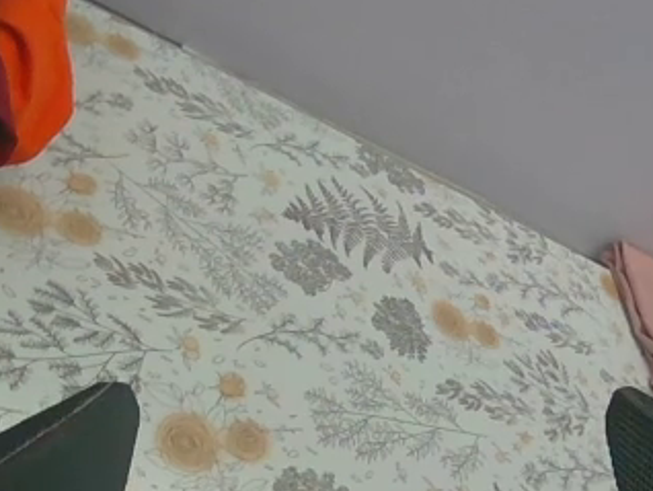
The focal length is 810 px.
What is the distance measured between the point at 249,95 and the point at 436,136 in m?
0.201

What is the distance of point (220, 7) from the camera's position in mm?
725

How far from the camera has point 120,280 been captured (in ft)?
1.736

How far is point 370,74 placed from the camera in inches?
30.33

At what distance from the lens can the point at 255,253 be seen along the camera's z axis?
61.3cm

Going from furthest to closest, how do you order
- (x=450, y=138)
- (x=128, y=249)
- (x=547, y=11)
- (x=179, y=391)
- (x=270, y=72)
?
(x=450, y=138) > (x=270, y=72) > (x=547, y=11) > (x=128, y=249) > (x=179, y=391)

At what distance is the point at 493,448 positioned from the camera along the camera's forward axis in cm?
62.2

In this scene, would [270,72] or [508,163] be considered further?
[508,163]

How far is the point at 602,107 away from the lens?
0.792 meters

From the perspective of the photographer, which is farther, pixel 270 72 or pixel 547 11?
pixel 270 72

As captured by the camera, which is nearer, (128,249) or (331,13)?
(128,249)

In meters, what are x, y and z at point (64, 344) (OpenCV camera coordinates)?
(-0.153, 0.058, 0.478)

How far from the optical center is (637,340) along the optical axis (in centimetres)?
84.4

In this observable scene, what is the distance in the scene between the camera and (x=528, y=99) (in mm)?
787

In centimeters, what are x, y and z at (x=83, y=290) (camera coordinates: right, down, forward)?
(-15.1, 2.9, 50.8)

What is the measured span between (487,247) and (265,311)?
0.978 ft

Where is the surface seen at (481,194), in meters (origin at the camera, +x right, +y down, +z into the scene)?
(0.169, -0.055, 0.875)

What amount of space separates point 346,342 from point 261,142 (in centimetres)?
19.7

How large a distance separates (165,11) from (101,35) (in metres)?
0.079

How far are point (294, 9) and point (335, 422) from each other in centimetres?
37.3

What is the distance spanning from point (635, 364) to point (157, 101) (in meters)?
0.538

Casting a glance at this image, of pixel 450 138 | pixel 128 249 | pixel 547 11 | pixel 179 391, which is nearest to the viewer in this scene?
pixel 179 391

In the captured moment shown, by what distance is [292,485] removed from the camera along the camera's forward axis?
1.642ft
